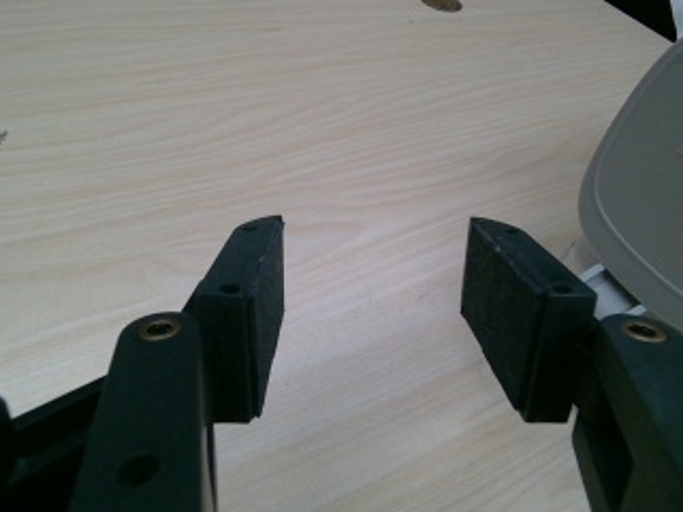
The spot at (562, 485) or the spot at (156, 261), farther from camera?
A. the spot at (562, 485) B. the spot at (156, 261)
B.
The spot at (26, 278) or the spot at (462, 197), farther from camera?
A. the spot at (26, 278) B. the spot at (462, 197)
B.
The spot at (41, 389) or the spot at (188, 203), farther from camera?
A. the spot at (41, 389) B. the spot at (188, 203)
B.
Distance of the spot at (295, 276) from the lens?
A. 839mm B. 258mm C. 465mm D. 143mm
B.
